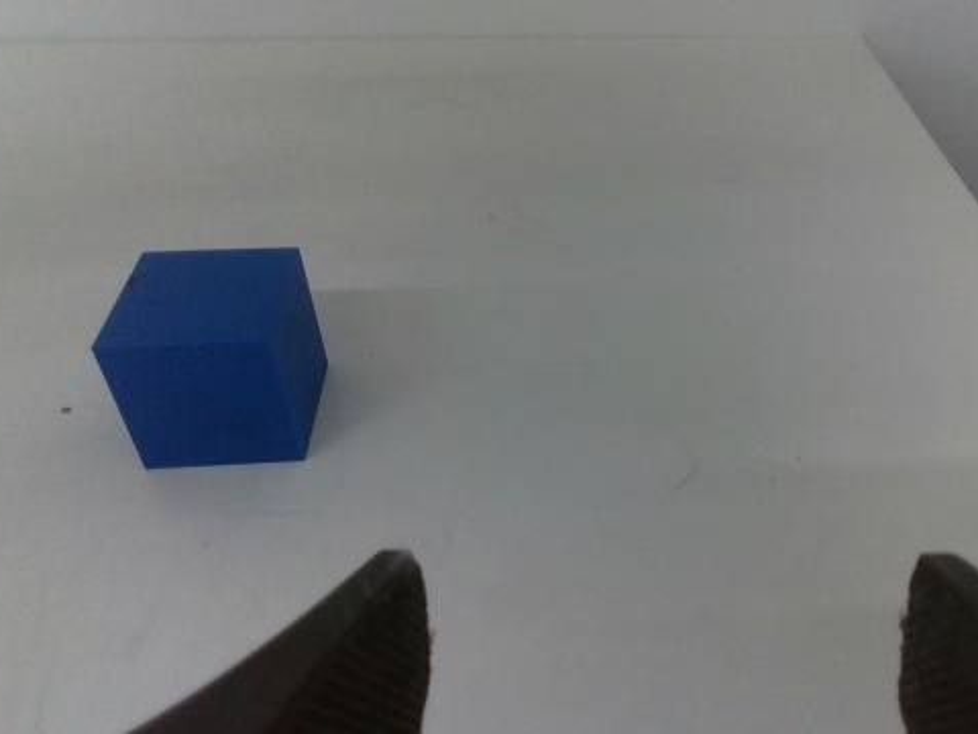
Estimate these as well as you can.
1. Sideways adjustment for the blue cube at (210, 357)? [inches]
Left: 5.1 in.
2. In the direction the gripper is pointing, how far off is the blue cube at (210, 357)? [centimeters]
15.8 cm.
